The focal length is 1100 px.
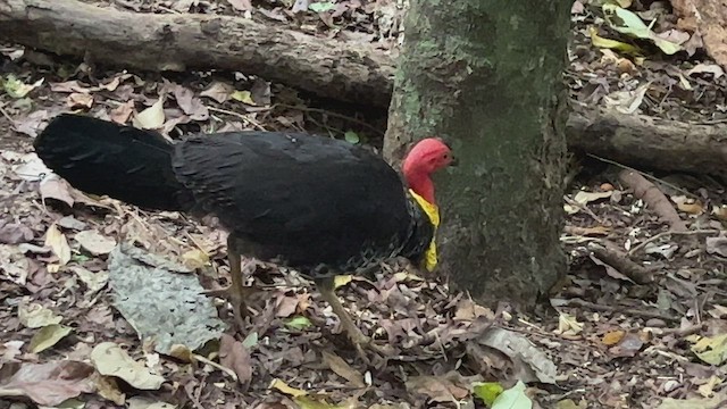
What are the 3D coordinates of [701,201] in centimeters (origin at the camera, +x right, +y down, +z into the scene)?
(146, -1, 477)

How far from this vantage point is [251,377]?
3133mm

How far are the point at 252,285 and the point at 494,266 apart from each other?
2.82 feet

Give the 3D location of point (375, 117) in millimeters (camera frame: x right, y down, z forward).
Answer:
(51, -371, 4699)

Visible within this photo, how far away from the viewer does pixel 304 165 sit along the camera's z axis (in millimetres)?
3129

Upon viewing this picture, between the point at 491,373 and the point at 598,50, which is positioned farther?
the point at 598,50

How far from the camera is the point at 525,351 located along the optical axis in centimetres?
339

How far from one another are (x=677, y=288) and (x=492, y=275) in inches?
30.9

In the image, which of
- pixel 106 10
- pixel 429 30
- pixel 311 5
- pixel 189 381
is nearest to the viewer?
pixel 189 381

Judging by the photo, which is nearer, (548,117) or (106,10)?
(548,117)

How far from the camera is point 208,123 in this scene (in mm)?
4414

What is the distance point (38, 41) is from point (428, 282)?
1923 millimetres

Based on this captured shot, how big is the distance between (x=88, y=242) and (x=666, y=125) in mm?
2527

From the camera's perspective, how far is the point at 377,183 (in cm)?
315

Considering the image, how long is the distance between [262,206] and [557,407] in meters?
1.06

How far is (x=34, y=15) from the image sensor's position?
4.45m

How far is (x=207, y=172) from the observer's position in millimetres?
3121

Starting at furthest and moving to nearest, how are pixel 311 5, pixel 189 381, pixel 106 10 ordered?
1. pixel 311 5
2. pixel 106 10
3. pixel 189 381

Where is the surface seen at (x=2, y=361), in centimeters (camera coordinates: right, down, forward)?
(-97, 42, 296)

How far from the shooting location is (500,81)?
3607 millimetres

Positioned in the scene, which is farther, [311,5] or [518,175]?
[311,5]

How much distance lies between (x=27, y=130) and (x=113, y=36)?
22.8 inches

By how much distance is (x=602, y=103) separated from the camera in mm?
5000
